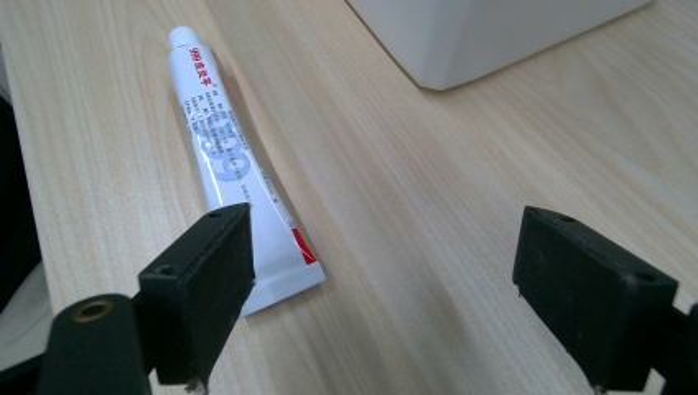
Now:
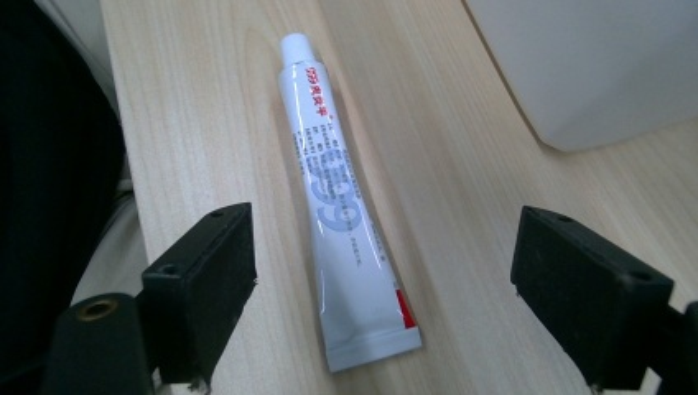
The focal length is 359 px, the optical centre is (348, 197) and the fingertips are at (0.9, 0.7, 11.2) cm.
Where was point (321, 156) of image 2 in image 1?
[207, 119]
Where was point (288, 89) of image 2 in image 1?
[174, 68]
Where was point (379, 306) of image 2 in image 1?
[277, 246]
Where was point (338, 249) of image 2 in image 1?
[230, 197]
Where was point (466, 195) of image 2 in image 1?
[359, 142]
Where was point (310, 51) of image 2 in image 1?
[195, 37]
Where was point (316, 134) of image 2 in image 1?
[202, 101]
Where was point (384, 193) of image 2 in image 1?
[280, 152]
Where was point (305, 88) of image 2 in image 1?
[189, 65]
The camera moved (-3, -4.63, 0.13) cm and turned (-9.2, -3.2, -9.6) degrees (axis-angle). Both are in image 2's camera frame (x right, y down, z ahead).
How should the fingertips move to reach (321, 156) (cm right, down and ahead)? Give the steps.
Match in image 1: (207, 119)
Lens distortion: small
Without the rotation = (207, 119) rotated by (9.2, 3.2, 9.6) degrees = (243, 36)
Shift in y = 36 - 156 = -120 px
Pixels from centre = 36 - 197 = -161 px
Depth = (focal length * move down - pixels from centre * move ahead) / shift = (359 * (-4.63) - (-161) * 0.13) / (-120) = (-1662.17 - (-20.93)) / (-120) = -1641.24 / (-120) = 13.7 cm
Right of the camera = (x - centre x) * depth / focal length = (321 - 348) * 13.7 / 359 = -1.0 cm
Down from the camera = (y - centre y) * depth / focal length = (156 - 197) * 13.7 / 359 = -1.6 cm
From the fingertips = (right, down, depth) - fingertips = (-1.0, -1.6, 13.7) - (0.9, 0.7, 11.2) = (-1.9, -2.3, 2.5) cm
Between the fingers? no
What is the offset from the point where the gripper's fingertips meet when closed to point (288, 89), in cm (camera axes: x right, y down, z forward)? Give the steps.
Match in image 1: (174, 68)
Lens distortion: small
Without the rotation = (174, 68) rotated by (9.2, 3.2, 9.6) degrees = (215, -25)
Shift in y = -25 - 89 = -114 px
Pixels from centre = -25 - 197 = -222 px
Depth = (focal length * move down - pixels from centre * move ahead) / shift = (359 * (-4.63) - (-222) * 0.13) / (-114) = (-1662.17 - (-28.86)) / (-114) = -1633.31 / (-114) = 14.3 cm
Right of the camera = (x - centre x) * depth / focal length = (288 - 348) * 14.3 / 359 = -2.4 cm
Down from the camera = (y - centre y) * depth / focal length = (89 - 197) * 14.3 / 359 = -4.3 cm
From the fingertips = (right, down, depth) - fingertips = (-2.4, -4.3, 14.3) - (0.9, 0.7, 11.2) = (-3.3, -5.0, 3.1) cm
Between the fingers? no
